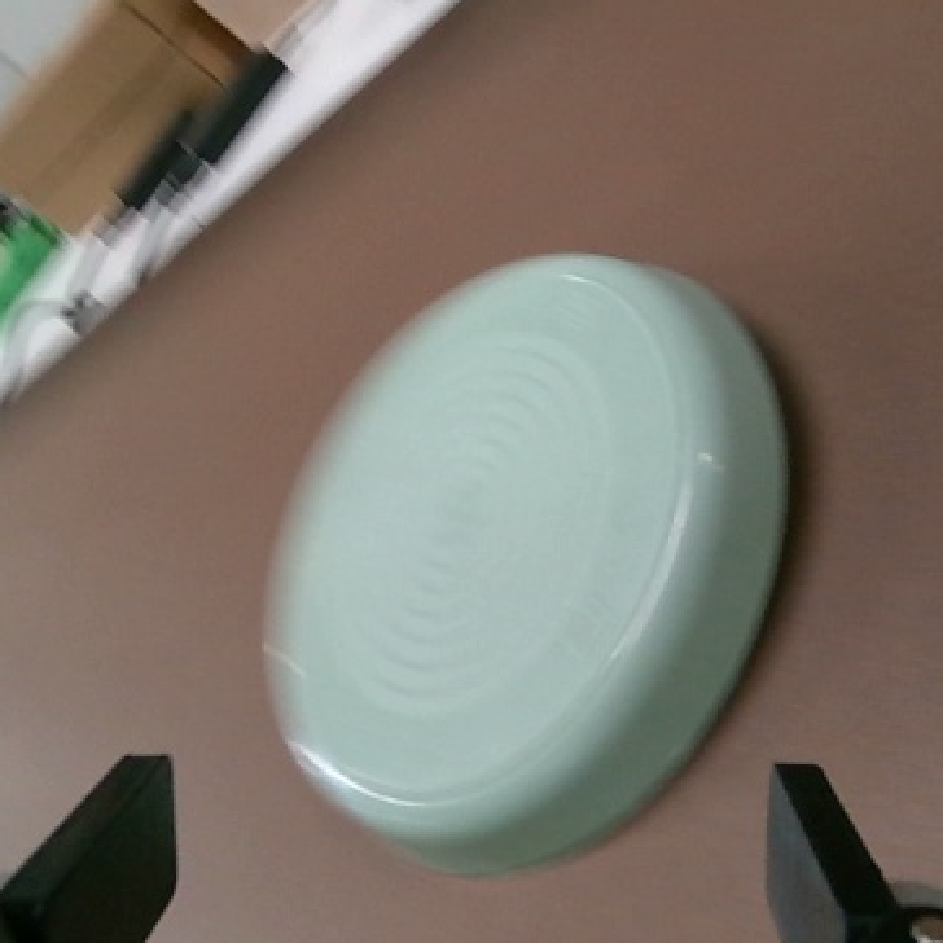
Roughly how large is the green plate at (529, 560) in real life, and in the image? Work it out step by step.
Real size ≈ 16.6 cm
Opposite edges: (369, 828), (695, 284)
Size in the image = √((695 - 369)² + (828 - 284)²) = 634 px
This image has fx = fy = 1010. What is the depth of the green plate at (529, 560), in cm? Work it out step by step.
Distance = focal length × real size / size in the image = 1010 × 16.6 / 634 = 26.4 cm
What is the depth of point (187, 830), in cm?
35.2
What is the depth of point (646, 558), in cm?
22.7
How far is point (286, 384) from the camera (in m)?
0.49
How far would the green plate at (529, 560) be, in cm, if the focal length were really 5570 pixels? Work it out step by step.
Distance = focal length × real size / size in the image = 5570 × 16.6 / 634 = 145.8 cm
